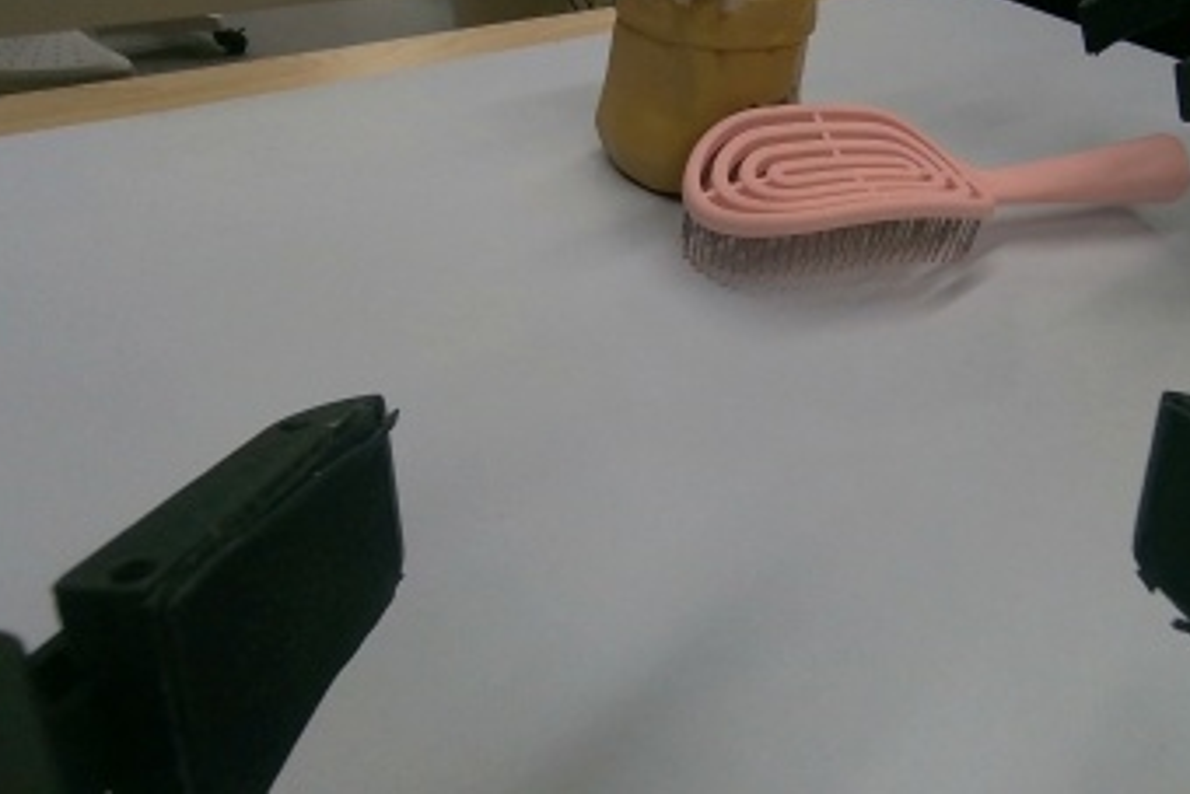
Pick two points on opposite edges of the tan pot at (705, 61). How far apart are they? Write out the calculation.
Physical span ≈ 7.4 cm
Opposite edges: (611, 54), (797, 89)
Span in the image = √((797 − 611)² + (89 − 54)²) = 189 px
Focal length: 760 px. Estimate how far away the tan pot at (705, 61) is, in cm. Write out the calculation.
Depth = focal length × physical span / span in the image = 760 × 7.4 / 189 = 29.8 cm
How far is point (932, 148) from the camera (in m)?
0.295
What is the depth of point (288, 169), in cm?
29.7
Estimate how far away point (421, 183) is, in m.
0.300
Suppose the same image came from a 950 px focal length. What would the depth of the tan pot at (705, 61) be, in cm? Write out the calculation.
Depth = focal length × physical span / span in the image = 950 × 7.4 / 189 = 37.2 cm
